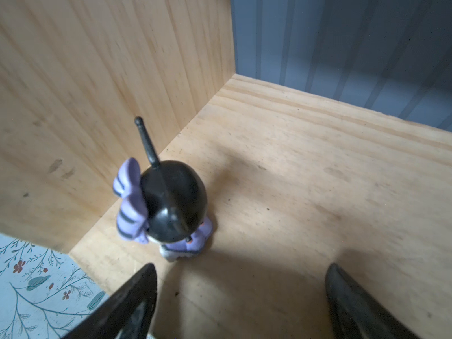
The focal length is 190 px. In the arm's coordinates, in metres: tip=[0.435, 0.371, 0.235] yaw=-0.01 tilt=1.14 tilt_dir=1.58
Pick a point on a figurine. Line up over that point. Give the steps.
Figurine: at (171, 205)
Where the gripper would land: (239, 276)
Offset right in the picture ≈ -0.025 m
Offset up in the picture ≈ 0.017 m
Picture right, in the arm's axes = (cos(yaw), sin(yaw)) = (cos(-0.01), sin(-0.01)) = (1.000, -0.010)
Picture up, in the arm's axes = (-sin(yaw), cos(yaw)) = (0.010, 1.000)
Move = offset right · picture right + offset up · picture up = -0.025 · (1.000, -0.010) + 0.017 · (0.010, 1.000) = (-0.025, 0.017) m
Target = tip + move = (0.435, 0.371) + (-0.025, 0.017) = (0.410, 0.388) m
Length of the move = √((-0.025)² + 0.017²) = 0.030 m
Already lined up (within 0.02 m)? 0.030 ≥ 0.02, so no
